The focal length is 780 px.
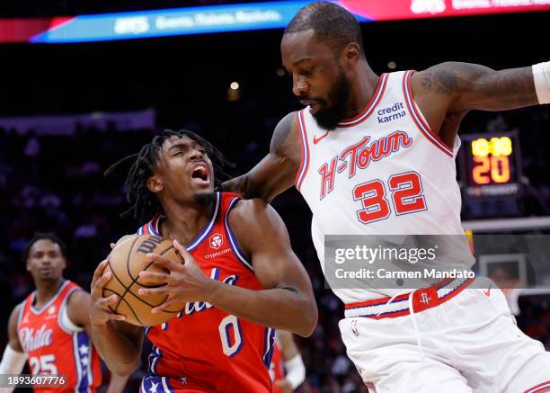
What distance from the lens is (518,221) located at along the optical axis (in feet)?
29.3

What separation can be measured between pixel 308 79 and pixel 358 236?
0.64m

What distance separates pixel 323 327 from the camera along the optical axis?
40.2 feet

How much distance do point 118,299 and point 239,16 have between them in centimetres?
827

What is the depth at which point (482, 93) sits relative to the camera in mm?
2816

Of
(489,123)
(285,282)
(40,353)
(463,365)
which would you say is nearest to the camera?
(463,365)

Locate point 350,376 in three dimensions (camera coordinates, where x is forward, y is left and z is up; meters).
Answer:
(11.20, -1.08, -2.59)

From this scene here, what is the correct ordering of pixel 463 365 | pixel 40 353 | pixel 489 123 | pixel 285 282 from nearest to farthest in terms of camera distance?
pixel 463 365, pixel 285 282, pixel 40 353, pixel 489 123

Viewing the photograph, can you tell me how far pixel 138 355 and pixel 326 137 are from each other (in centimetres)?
138

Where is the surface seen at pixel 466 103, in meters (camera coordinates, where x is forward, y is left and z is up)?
(2.88, -0.71, 0.34)

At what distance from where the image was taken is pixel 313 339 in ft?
39.0

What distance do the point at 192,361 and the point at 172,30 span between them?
8.21m

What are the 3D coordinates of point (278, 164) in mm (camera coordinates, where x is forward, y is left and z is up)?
(3424, -14, 143)

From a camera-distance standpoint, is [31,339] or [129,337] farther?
[31,339]

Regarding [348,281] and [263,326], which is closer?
[348,281]

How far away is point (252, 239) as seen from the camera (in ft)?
11.2

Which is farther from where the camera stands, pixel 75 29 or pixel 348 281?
pixel 75 29

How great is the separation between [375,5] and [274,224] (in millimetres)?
7174

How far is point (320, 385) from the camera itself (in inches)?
447

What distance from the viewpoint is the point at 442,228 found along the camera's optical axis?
2855 millimetres

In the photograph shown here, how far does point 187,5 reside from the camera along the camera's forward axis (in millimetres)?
11586

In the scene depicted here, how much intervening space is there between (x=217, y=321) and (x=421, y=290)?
0.98 m

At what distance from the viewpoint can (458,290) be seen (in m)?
2.82
